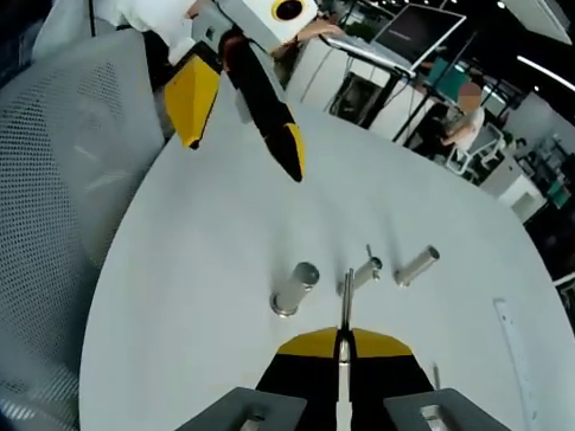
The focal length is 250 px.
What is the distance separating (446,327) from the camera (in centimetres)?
26.0

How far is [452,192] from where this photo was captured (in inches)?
21.62

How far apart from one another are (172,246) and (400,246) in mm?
293

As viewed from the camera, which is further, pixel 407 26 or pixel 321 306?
pixel 407 26

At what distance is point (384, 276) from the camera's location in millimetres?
288

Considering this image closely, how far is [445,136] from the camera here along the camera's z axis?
167.5 centimetres

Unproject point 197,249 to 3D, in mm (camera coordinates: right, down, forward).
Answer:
(-88, 32, 233)

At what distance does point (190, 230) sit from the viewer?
24.4 cm

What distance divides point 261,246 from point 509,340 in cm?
44.7

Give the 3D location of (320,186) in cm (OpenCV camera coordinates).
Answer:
(4.7, -4.2, 36.0)

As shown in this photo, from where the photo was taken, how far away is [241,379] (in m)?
0.167

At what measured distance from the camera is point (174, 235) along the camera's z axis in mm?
234

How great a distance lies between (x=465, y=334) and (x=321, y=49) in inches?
74.42

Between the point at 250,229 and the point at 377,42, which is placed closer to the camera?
the point at 250,229

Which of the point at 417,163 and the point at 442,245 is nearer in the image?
the point at 442,245

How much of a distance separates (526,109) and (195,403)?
6.229m

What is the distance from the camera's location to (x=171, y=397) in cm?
13.8
